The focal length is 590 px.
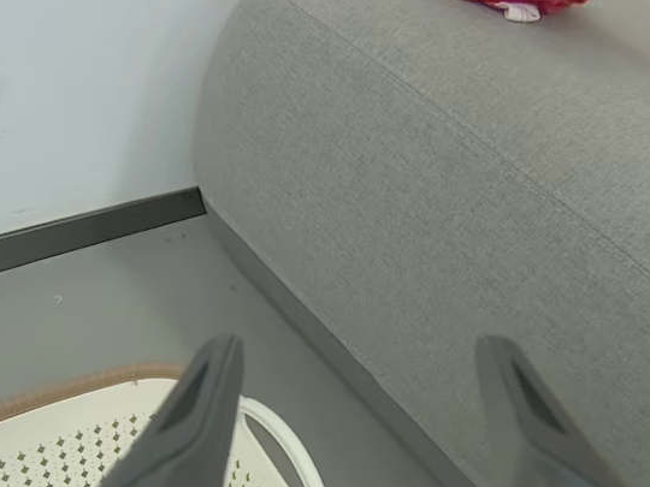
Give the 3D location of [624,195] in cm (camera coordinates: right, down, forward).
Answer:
(17.7, -2.8, 34.2)

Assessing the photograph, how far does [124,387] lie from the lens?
39.5 centimetres

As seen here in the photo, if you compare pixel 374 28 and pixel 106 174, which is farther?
pixel 106 174

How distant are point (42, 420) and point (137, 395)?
58mm

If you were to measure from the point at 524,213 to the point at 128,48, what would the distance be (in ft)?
1.263

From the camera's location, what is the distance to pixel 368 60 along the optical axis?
427 mm

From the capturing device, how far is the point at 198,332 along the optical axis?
61.8 cm

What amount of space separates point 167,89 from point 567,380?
18.11 inches

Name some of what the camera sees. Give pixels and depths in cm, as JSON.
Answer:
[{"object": "seat", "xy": [566, 191], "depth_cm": 34.9}]

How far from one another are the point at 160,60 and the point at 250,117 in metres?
0.134

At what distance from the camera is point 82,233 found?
2.155 feet

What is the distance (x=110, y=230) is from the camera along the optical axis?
676mm

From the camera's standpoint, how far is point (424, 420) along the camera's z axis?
17.79 inches

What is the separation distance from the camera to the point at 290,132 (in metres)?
0.474

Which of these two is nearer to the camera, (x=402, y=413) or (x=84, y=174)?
(x=402, y=413)

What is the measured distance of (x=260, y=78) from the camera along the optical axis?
49.1 centimetres

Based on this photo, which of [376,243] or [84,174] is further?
[84,174]

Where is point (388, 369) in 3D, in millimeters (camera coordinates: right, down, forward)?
(50, 101, 465)
